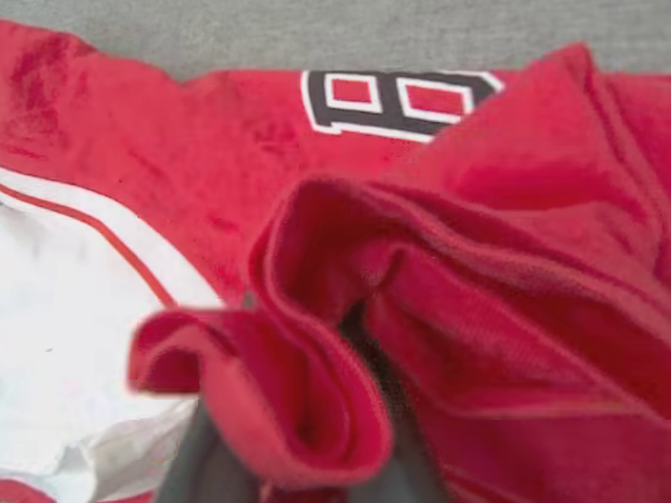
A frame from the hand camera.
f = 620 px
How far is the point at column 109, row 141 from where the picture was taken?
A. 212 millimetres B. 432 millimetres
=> A. 212 millimetres
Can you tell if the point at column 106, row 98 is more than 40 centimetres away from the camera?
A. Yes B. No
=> B. No
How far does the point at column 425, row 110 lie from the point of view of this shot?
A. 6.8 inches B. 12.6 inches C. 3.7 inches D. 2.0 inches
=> A. 6.8 inches
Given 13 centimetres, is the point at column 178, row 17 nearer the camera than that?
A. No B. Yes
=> A. No
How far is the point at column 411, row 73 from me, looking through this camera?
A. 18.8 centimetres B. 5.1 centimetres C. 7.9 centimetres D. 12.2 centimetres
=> A. 18.8 centimetres
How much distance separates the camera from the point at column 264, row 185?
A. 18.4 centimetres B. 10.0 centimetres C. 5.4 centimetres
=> A. 18.4 centimetres
